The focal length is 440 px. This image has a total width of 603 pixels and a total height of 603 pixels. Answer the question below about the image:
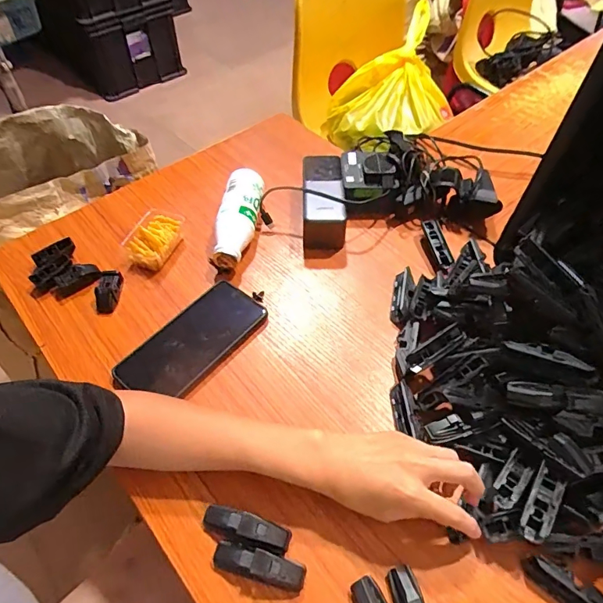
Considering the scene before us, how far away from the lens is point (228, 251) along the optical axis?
1.692ft

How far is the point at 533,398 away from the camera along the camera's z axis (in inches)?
14.45

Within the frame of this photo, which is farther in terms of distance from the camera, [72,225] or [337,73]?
[337,73]

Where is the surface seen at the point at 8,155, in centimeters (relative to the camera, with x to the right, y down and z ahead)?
(-45.6, -22.7, 68.4)

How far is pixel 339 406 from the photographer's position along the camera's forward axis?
0.438 m

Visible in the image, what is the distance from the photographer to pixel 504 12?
1.229m

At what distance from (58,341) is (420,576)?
43.2 centimetres

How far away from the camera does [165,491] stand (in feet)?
1.265

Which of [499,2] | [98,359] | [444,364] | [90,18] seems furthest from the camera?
[90,18]

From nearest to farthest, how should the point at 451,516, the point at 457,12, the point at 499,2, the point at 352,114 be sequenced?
the point at 451,516, the point at 352,114, the point at 499,2, the point at 457,12

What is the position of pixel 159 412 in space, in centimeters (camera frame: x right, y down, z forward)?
(-12.4, 9.7, 38.0)

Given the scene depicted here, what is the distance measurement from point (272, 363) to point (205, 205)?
268 millimetres

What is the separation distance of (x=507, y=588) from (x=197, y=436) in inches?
10.93

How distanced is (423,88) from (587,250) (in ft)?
2.150

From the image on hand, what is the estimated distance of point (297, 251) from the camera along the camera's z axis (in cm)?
56.2

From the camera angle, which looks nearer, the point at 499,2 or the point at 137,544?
the point at 137,544

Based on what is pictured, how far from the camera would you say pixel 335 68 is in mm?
1068

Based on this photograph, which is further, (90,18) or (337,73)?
(90,18)

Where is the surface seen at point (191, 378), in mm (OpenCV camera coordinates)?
(-112, 78, 444)

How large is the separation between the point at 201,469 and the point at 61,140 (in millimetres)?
593

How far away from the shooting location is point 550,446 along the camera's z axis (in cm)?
35.8

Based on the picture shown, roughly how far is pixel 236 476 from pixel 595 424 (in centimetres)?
30.5

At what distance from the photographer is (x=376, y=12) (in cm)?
101.8
